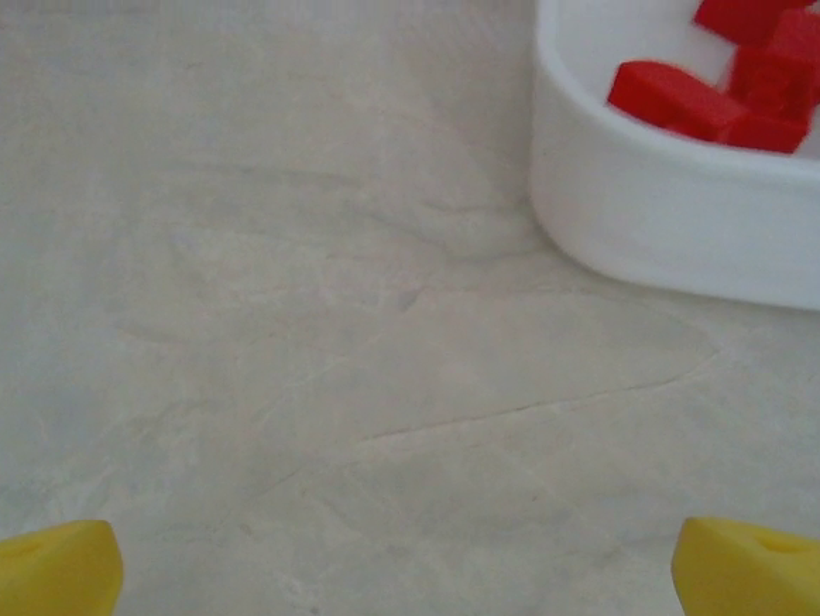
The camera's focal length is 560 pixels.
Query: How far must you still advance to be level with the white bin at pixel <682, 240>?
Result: Looks like 9.1cm.
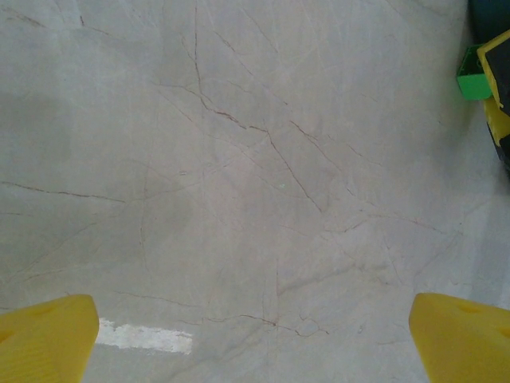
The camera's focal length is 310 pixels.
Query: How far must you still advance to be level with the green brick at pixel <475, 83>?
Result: Looks like 18.4cm.
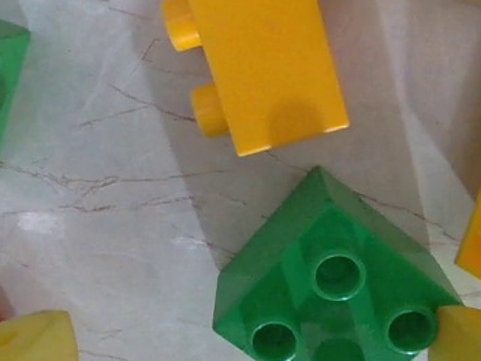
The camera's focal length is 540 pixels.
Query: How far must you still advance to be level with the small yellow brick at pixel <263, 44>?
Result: Looks like 1.3cm.
